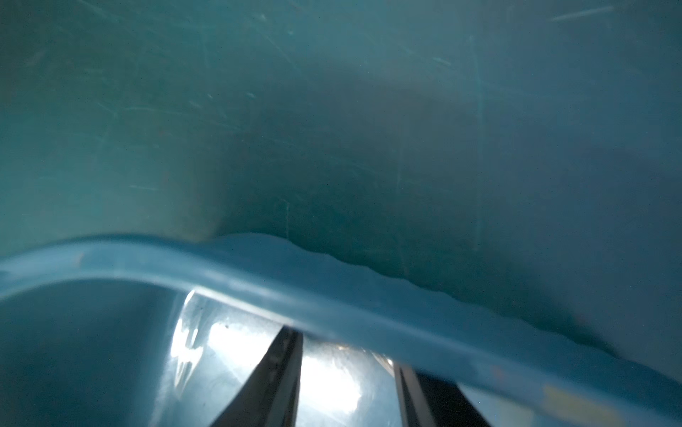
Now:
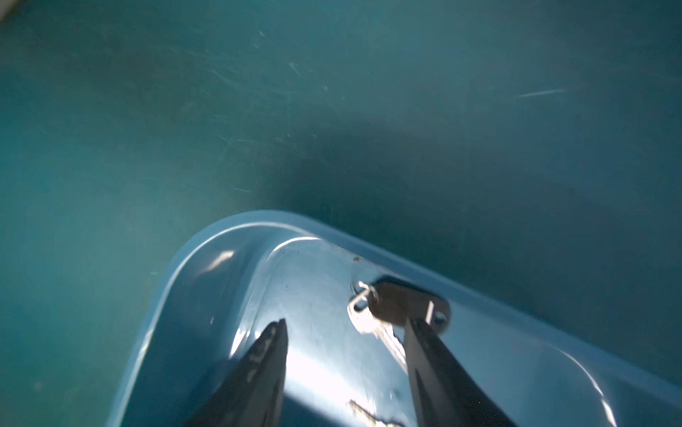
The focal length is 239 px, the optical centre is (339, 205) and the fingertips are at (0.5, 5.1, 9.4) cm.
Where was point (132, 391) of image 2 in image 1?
out of view
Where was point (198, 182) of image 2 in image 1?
[68, 180]
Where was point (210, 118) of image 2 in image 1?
[78, 75]
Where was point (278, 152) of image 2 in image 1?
[195, 125]
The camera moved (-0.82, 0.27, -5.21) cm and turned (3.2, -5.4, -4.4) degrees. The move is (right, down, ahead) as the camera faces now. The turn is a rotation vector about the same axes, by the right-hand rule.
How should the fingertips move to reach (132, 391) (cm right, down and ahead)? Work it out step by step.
Match in image 1: out of view, so can't triangulate
Depth ≈ 9.8 cm
Right of the camera ≈ -8.5 cm
Down from the camera ≈ 7.1 cm
Offset = (right, down, depth) - fingertips = (-8.5, 7.1, 9.8) - (0.5, 5.1, 9.4) = (-9.0, 2.0, 0.4) cm
Between the fingers? no
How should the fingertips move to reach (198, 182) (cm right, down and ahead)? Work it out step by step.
Match in image 1: (68, 180)
Lens distortion: small
Without the rotation = (68, 180) rotated by (-3.2, 5.4, 4.4) degrees = (118, 177)
Shift in x = 118 - 198 = -80 px
Pixels from centre = 118 - 339 = -221 px
Depth = (focal length · move right - pixels from centre · move ahead) / shift = (239 · (-0.82) - (-221) · (-5.21)) / (-80) = (-195.98 - 1151.41) / (-80) = -1347.39 / (-80) = 16.8 cm
Right of the camera = (x - centre x) · depth / focal length = (198 - 339) · 16.8 / 239 = -9.9 cm
Down from the camera = (y - centre y) · depth / focal length = (182 - 205) · 16.8 / 239 = -1.6 cm
Offset = (right, down, depth) - fingertips = (-9.9, -1.6, 16.8) - (0.5, 5.1, 9.4) = (-10.4, -6.7, 7.4) cm
Between the fingers? no
